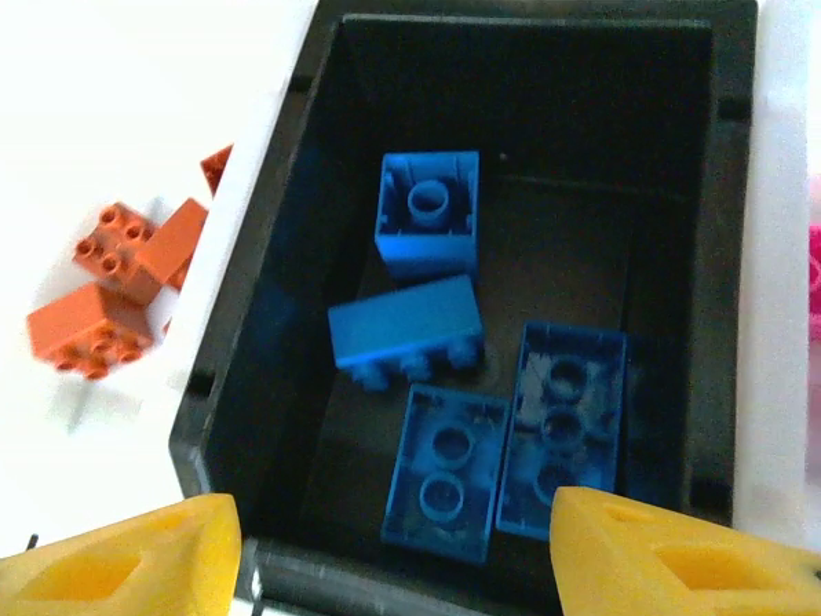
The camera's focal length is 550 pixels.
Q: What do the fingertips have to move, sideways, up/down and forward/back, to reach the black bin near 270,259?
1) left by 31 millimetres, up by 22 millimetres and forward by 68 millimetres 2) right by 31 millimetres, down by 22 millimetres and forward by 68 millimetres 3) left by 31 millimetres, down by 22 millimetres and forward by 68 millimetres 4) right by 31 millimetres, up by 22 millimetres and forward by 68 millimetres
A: 1
